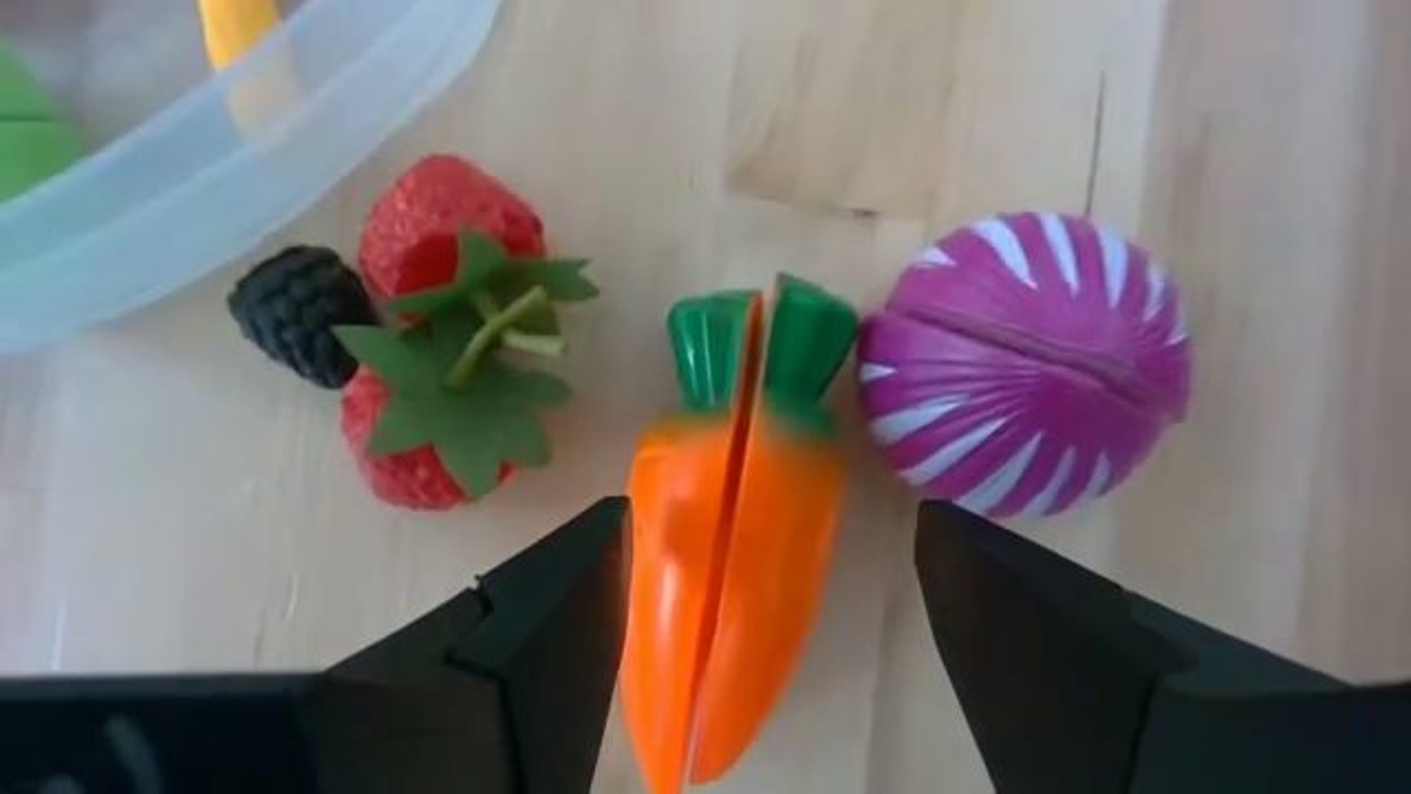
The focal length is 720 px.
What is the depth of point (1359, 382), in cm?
16.3
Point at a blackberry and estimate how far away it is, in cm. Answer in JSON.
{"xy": [298, 309], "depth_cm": 12.6}
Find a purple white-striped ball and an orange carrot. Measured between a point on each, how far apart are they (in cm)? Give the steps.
Purple white-striped ball: at (1024, 362), depth ≈ 10.8 cm
Orange carrot: at (726, 550), depth ≈ 11.5 cm
Difference across the image ≈ 5.4 cm
Depth difference = 11.5 − 10.8 = 0.7 cm
Straight-line distance = √(difference across the image² + depth difference²) = √(5.4² + 0.7²) = 5.4 cm
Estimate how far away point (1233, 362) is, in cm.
16.3
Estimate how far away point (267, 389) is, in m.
0.138
